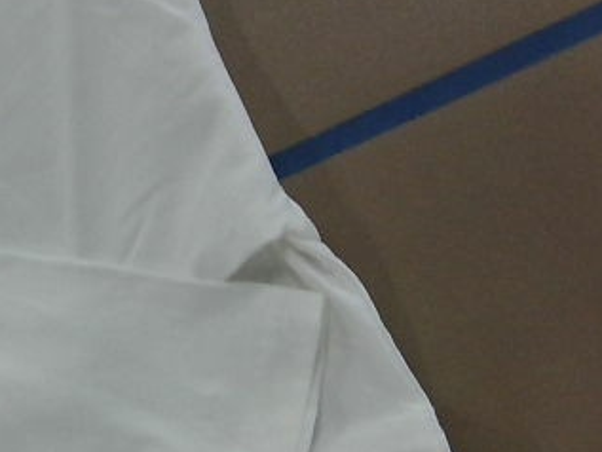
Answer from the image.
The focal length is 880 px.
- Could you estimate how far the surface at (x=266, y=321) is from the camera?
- 0.320 metres
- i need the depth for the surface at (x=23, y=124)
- 0.342 metres
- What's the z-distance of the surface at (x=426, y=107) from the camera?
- 0.319 metres
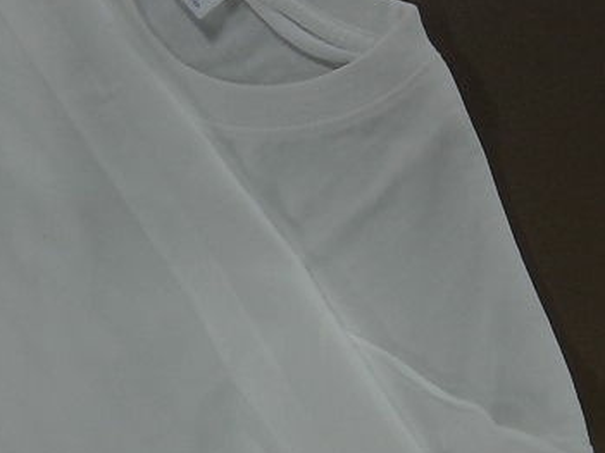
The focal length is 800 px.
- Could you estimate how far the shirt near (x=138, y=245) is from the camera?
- 0.387 metres
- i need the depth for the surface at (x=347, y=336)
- 0.359 metres
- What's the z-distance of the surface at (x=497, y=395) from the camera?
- 0.339 metres
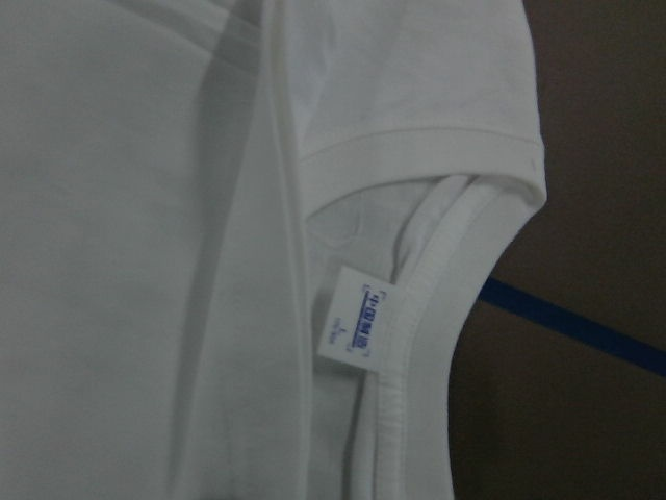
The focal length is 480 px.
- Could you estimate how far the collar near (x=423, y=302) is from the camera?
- 0.173 metres
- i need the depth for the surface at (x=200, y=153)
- 0.167 metres
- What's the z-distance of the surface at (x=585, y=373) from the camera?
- 0.184 metres
